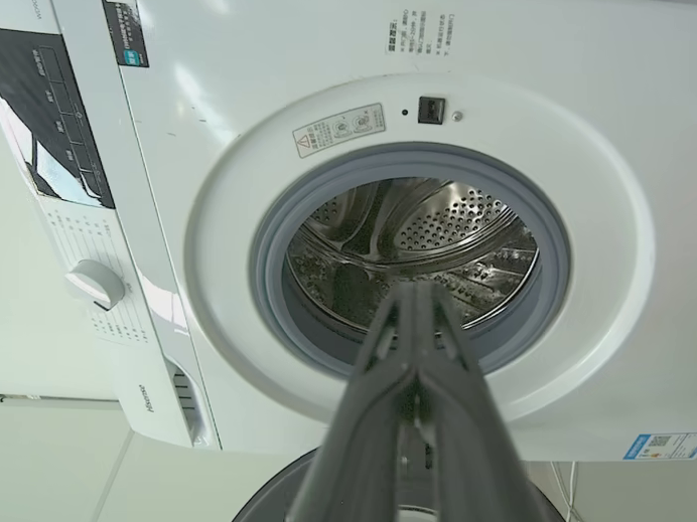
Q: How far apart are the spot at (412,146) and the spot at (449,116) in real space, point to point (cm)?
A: 4.4
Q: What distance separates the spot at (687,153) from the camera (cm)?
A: 40.2
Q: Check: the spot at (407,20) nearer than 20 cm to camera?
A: no
